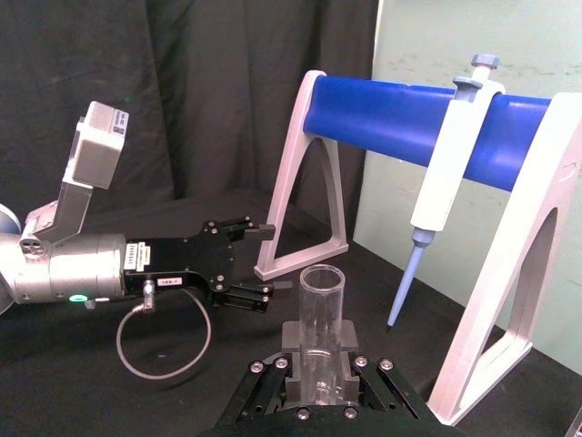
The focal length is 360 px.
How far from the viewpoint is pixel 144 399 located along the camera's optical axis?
13.18 inches

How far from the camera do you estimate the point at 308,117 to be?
0.45 meters

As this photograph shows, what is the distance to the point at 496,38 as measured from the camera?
62.8cm

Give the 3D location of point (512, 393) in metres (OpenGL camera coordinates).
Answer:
(0.223, -0.175, -0.356)

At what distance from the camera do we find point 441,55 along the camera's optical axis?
719 millimetres

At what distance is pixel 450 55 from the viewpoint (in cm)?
70.4

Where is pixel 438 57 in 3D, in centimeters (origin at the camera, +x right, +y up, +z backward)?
(30.3, 32.9, -72.5)

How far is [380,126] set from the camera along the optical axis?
1.204ft

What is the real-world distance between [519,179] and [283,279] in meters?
0.34

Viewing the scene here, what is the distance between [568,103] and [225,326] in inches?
15.11

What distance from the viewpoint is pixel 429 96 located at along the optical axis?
32.5cm

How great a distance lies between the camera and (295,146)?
460 millimetres

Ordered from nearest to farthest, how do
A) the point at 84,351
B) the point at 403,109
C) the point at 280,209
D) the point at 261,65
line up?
the point at 403,109
the point at 84,351
the point at 280,209
the point at 261,65

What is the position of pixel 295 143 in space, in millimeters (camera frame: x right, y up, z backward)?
(6, 97, -459)

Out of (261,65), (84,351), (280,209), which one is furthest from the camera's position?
(261,65)

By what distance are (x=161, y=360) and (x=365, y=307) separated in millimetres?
257

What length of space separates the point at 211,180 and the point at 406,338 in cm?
55.5

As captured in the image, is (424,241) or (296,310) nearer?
(424,241)

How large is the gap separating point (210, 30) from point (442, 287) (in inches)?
30.38

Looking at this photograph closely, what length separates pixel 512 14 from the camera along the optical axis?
1.965 ft

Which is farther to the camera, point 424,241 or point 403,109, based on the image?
point 403,109

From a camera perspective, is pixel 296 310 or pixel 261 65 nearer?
pixel 296 310

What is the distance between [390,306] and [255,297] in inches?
8.94
